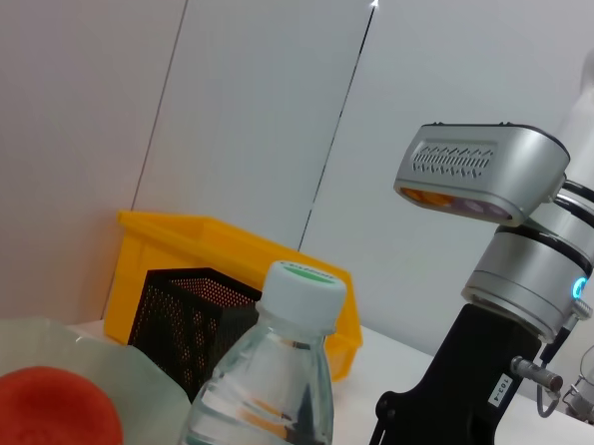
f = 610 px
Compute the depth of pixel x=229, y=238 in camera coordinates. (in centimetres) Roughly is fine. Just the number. 66
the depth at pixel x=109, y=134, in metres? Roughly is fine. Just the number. 0.54
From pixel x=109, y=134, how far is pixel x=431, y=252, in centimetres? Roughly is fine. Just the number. 52
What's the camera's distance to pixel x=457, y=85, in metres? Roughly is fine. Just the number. 0.87
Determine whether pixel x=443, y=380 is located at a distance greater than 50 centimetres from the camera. No
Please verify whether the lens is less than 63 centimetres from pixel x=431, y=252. No
